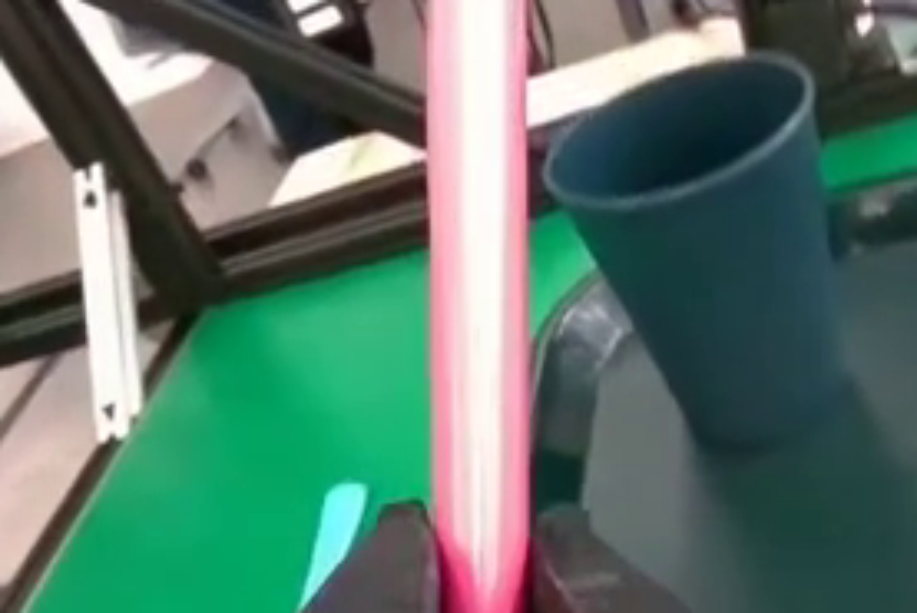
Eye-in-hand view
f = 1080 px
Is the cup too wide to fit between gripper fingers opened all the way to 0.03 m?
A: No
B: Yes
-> B: Yes
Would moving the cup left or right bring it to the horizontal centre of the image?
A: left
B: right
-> A: left
